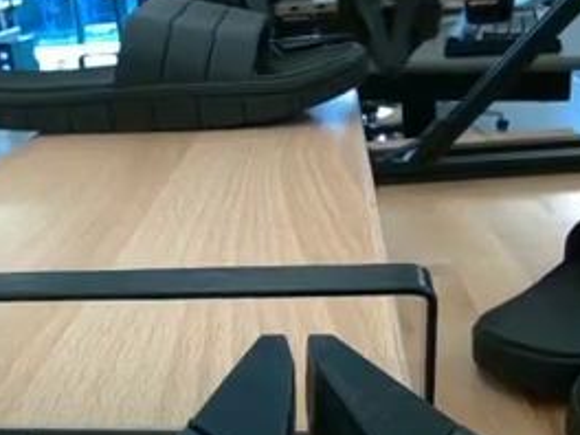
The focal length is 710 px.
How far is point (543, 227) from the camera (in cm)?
60.2
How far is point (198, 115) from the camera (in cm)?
41.1
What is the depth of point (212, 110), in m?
0.41
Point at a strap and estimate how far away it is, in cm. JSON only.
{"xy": [194, 40], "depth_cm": 41.4}
